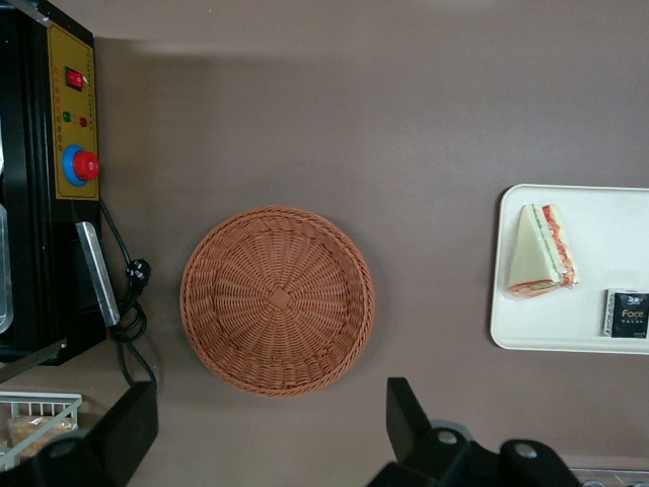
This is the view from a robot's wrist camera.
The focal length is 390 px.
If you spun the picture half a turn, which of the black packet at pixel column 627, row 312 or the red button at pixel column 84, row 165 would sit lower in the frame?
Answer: the red button
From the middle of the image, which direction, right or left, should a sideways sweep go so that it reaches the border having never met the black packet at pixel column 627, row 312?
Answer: left
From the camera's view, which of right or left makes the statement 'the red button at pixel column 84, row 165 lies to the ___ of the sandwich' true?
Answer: left
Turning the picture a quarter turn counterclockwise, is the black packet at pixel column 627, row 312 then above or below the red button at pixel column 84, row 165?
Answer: above
